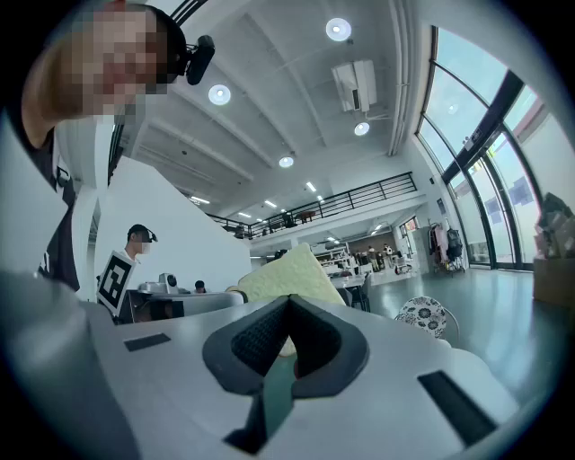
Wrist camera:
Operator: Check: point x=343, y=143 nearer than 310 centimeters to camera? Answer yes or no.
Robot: no
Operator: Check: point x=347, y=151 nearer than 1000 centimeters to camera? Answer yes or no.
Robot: yes
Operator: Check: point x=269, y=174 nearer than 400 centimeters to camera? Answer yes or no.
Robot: no
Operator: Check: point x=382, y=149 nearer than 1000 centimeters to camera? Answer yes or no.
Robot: yes
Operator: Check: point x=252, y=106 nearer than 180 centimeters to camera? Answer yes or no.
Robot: no
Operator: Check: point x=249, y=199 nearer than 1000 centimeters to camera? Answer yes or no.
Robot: yes
